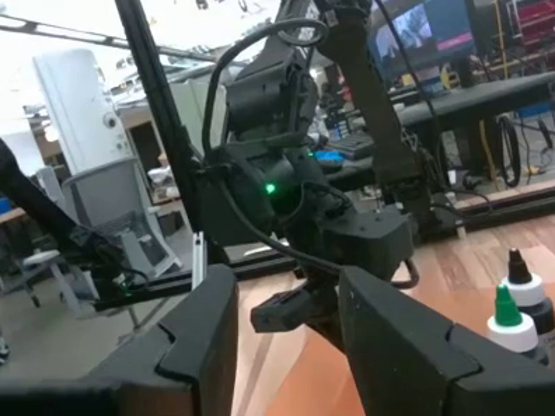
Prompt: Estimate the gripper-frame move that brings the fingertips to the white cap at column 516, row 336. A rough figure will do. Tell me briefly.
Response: Approximately 155 mm right, 118 mm down and 135 mm forward.

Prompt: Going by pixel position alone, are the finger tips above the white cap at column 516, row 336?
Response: Yes.

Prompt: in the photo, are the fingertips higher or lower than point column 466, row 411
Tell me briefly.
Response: In the photo, the fingertips appear higher than point column 466, row 411.

